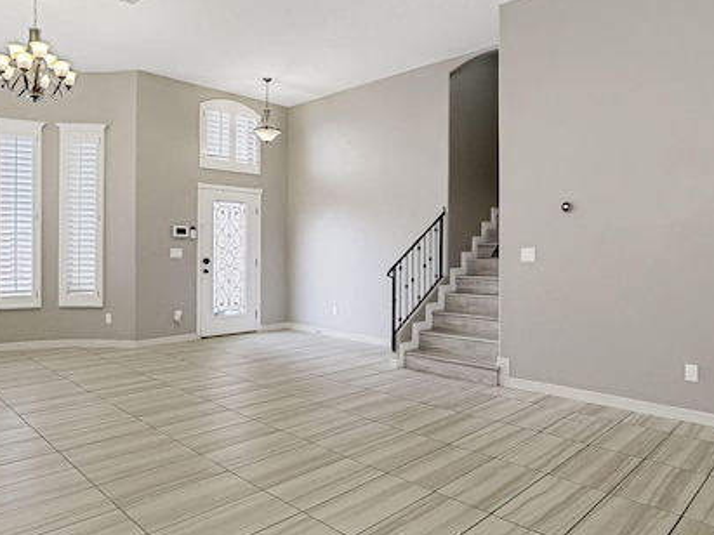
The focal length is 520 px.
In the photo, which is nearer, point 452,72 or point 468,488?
point 468,488

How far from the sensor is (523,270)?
5.18 m

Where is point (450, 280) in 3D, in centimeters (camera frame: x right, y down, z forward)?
(117, 15, 671)

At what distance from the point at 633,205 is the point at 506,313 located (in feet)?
4.93

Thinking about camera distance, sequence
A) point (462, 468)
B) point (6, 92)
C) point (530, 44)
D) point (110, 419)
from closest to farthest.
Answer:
point (462, 468), point (110, 419), point (530, 44), point (6, 92)

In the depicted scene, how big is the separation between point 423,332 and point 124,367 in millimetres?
3453

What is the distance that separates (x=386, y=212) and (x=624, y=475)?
4.64 metres

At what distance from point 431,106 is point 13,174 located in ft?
18.1

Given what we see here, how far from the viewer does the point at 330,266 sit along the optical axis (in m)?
8.10

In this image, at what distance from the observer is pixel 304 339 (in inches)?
308

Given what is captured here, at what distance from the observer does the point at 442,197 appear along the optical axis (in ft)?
22.2

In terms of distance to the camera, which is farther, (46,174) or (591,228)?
(46,174)

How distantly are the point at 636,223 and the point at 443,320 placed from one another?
8.08 ft

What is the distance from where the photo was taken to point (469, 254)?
7032 millimetres

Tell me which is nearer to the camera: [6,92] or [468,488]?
[468,488]

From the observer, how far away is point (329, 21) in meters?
5.40

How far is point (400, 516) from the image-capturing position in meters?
2.75

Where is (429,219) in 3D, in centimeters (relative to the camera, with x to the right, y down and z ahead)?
(94, -64, 689)

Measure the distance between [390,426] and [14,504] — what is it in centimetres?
249

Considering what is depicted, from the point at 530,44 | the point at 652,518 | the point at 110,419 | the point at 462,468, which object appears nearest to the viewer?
the point at 652,518

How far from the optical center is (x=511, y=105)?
5.24 metres

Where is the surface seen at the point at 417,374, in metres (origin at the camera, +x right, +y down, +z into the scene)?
(0.65, 1.15, 5.83)

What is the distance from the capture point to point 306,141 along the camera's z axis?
8.42 meters
